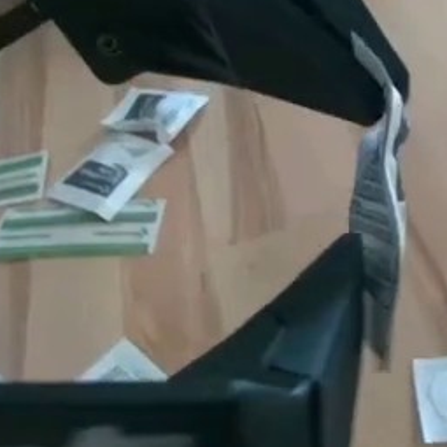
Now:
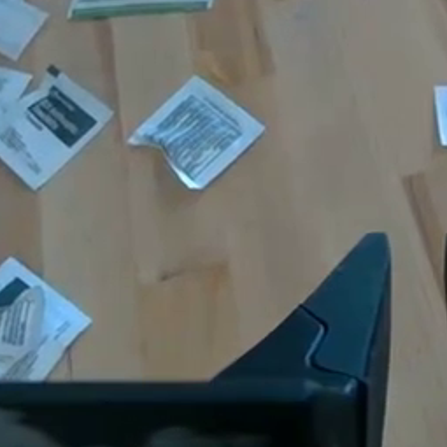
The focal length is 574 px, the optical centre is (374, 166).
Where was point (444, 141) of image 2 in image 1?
[427, 435]
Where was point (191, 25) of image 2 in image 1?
[127, 272]
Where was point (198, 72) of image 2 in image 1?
[129, 334]
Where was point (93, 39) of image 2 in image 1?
[7, 287]
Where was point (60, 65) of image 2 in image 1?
out of view
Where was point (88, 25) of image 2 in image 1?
[3, 269]
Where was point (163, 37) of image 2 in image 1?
[91, 287]
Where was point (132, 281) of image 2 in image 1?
out of view
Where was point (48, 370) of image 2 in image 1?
out of view
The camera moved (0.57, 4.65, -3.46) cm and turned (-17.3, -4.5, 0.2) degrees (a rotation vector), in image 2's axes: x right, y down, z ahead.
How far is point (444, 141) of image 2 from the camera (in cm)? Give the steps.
Same point in image 1: (427, 435)
Lens distortion: small
Without the rotation = (427, 435) rotated by (17.3, 4.5, -0.2) degrees = (467, 246)
Shift in y = 246 - 141 = 105 px
Pixels from centre = 246 - 166 = 80 px
Depth = (focal length * move down - pixels from centre * move ahead) / shift = (574 * 4.65 - 80 * (-3.46)) / 105 = (2669.1 - (-276.8)) / 105 = 2945.9 / 105 = 28.1 cm
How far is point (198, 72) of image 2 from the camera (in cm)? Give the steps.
Same point in image 1: (129, 334)
Lens distortion: small
Without the rotation = (129, 334) rotated by (17.3, 4.5, -0.2) degrees = (190, 155)
Shift in y = 155 - 72 = 83 px
Pixels from centre = 155 - 166 = -11 px
Depth = (focal length * move down - pixels from centre * move ahead) / shift = (574 * 4.65 - (-11) * (-3.46)) / 83 = (2669.1 - 38.06) / 83 = 2631.04 / 83 = 31.7 cm
